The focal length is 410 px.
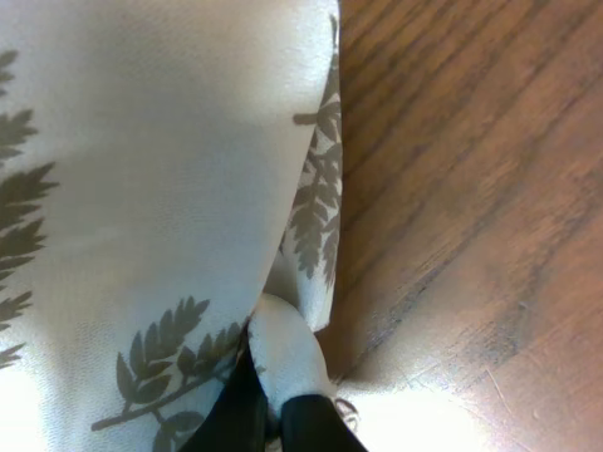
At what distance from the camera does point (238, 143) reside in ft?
0.265

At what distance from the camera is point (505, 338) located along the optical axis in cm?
10.0

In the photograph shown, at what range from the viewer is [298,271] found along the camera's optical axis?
0.091m

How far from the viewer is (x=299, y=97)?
8.2 centimetres

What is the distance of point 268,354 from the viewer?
79 millimetres

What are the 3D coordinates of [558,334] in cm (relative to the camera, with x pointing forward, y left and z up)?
(10.1, -6.1, -2.6)

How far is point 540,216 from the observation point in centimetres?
9.7

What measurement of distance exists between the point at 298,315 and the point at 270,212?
2.4 centimetres

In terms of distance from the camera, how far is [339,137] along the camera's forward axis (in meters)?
0.089

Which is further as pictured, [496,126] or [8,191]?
[496,126]

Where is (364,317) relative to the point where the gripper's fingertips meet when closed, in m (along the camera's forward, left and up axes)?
(0.004, -0.022, 0.013)

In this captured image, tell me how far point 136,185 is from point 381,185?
0.175 feet

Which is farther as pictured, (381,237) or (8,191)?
(381,237)

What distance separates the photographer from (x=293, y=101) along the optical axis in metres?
0.082

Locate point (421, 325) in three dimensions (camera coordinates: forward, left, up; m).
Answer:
(0.099, -0.028, -0.024)

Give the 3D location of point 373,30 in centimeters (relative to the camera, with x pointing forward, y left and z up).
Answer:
(9.0, -1.6, 4.3)

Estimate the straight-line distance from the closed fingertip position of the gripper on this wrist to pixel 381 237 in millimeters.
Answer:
41

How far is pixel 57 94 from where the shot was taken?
0.068 meters

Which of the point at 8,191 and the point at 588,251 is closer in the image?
the point at 8,191

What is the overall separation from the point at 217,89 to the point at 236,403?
56 mm

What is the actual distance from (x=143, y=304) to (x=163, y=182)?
0.083 ft

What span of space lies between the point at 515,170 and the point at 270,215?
0.057m

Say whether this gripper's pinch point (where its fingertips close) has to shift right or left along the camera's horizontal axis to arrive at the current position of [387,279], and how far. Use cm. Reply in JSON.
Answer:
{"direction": "right", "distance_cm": 2.7}
